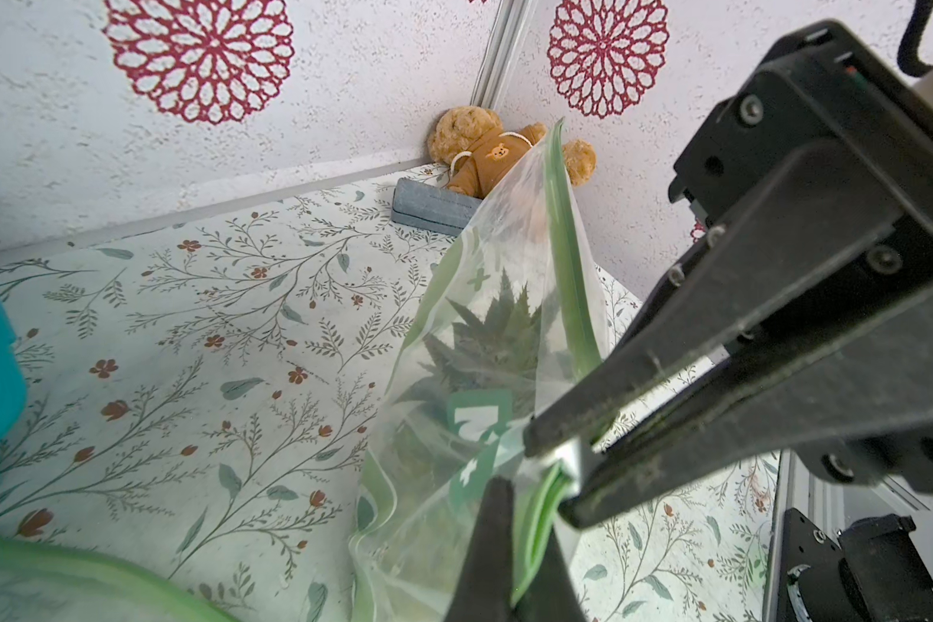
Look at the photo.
[request] Where's the green zip strip seen at [110, 576] relative to you, gripper frame, all three ways in mm? Format: JSON Count right and up and forward as positive.
[reply] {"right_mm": -261, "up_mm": -188, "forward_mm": 80}
